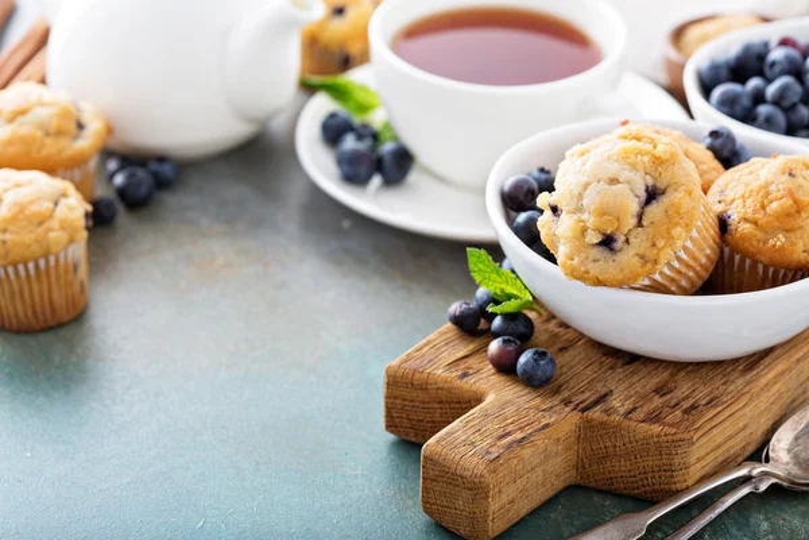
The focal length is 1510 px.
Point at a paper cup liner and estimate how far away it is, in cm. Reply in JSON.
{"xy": [689, 259], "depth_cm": 49.7}
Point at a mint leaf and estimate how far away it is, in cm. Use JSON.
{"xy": [345, 93], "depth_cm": 68.7}
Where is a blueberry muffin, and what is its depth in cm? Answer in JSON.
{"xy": [631, 215], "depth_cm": 48.4}
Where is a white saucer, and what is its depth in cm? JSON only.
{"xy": [422, 185], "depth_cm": 65.8}
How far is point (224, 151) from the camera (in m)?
0.680
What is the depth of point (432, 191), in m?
0.654
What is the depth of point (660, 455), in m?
0.497
